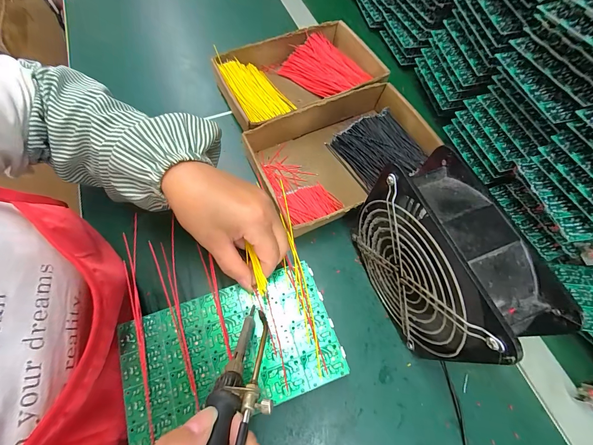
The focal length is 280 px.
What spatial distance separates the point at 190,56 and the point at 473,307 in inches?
47.94

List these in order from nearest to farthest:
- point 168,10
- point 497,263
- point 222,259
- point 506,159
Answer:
1. point 497,263
2. point 222,259
3. point 506,159
4. point 168,10

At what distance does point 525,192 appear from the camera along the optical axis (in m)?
0.347

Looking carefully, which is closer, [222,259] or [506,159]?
[222,259]

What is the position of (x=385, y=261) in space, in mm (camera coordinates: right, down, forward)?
(85, 37, 268)

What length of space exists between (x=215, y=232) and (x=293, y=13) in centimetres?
57.1

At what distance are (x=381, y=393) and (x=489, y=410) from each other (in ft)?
0.351

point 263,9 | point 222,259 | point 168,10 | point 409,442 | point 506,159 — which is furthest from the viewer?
point 168,10

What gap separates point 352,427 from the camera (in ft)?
0.874

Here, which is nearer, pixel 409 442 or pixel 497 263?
pixel 497 263

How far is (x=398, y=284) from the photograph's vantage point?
0.851ft

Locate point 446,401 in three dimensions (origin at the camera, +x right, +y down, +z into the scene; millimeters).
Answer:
(148, 176, 279)

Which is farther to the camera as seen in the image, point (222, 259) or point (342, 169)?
point (342, 169)

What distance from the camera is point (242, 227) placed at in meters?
0.215

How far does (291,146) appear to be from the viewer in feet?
1.305

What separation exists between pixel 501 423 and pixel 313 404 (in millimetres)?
181

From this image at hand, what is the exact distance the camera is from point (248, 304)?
0.255 meters

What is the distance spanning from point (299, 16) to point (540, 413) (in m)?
0.722

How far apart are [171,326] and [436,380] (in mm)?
265

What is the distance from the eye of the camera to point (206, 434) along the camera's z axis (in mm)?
147

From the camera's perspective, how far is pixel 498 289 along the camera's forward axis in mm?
182

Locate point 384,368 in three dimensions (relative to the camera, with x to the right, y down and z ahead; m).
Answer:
(0.090, 0.149, 0.288)

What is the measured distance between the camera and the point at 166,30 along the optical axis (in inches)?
39.18
